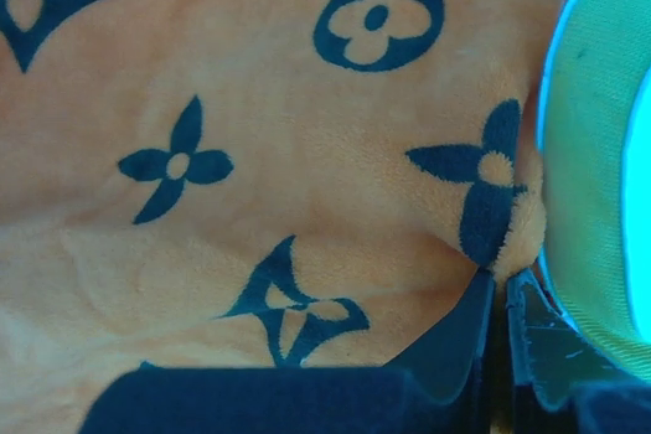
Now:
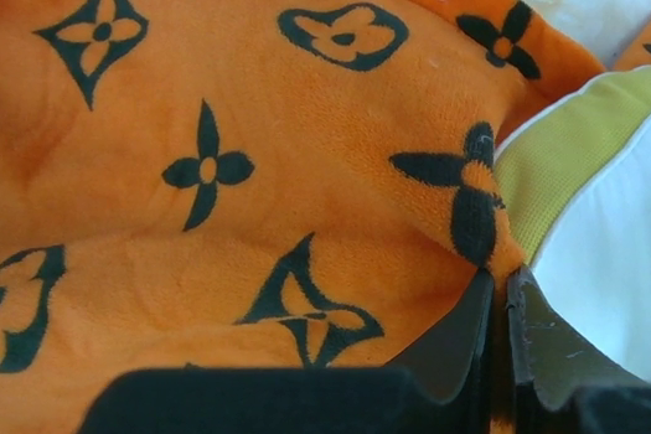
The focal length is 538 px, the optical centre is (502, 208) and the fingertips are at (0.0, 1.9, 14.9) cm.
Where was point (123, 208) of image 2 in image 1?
[60, 193]
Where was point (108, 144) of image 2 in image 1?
[50, 120]
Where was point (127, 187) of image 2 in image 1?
[69, 171]
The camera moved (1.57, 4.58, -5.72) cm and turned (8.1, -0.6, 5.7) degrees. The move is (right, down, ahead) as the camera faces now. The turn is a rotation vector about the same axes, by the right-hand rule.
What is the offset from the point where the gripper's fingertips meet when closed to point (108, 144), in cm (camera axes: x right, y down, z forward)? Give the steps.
In image 1: (50, 120)
Lens distortion: small
With the camera's turn undone = (50, 120) rotated by (-8.1, 0.6, -5.7) degrees = (60, 241)
Parallax in y = 241 - 144 = 97 px
Pixels from centre = 241 - 208 = 33 px
Depth = (focal length * move down - pixels from centre * move ahead) / parallax = (538 * 4.58 - 33 * (-5.72)) / 97 = (2464.04 - (-188.76)) / 97 = 2652.8 / 97 = 27.3 cm
Right of the camera: about -20.3 cm
Down from the camera: about -3.3 cm
From the fingertips = (right, down, depth) - fingertips = (-20.3, -3.3, 27.3) - (0.0, 1.9, 14.9) = (-20.3, -5.2, 12.4) cm
Between the fingers? no
